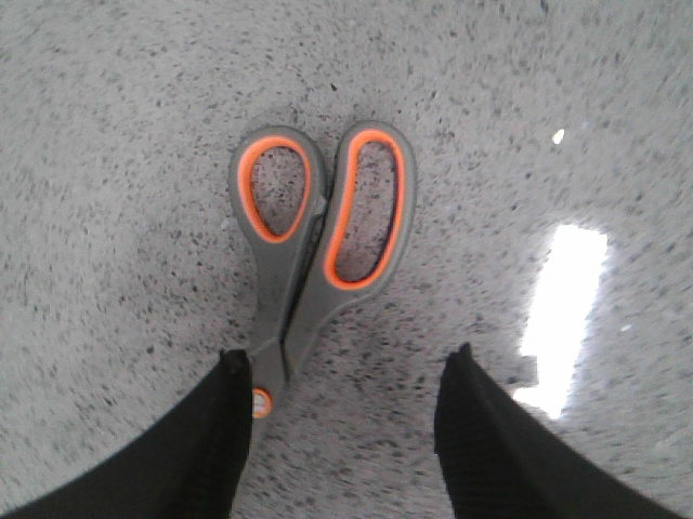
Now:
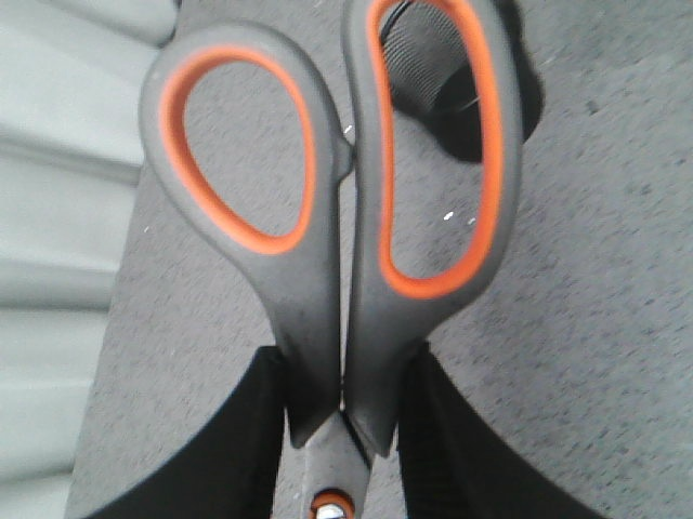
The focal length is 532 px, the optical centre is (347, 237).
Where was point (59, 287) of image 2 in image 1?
out of view
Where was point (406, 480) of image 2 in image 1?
on the gripper
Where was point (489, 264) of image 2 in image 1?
moved
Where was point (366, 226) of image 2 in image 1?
moved
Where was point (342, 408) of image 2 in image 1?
moved
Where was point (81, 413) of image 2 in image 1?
out of view
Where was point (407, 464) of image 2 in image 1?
on the gripper
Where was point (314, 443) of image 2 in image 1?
moved
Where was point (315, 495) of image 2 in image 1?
moved
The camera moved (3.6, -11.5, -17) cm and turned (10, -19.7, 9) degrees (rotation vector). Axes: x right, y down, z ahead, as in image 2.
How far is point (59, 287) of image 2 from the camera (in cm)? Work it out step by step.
Same point in image 1: out of view, so can't triangulate
Depth by eye ≈ 51.8 cm
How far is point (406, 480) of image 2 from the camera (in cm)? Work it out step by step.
Same point in image 1: it moves with the camera, so can't triangulate
Depth by eye ≈ 10.2 cm
